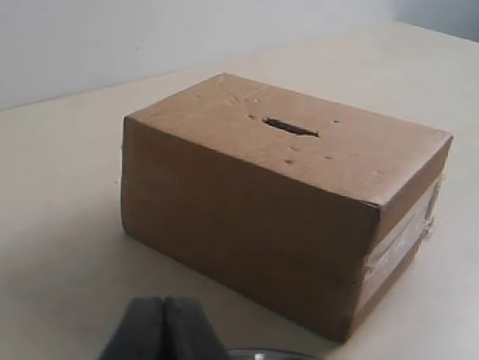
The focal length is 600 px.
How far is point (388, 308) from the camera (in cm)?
42.3
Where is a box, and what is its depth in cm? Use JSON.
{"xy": [294, 196], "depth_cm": 37.1}
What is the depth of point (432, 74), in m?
0.830
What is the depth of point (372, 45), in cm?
94.3
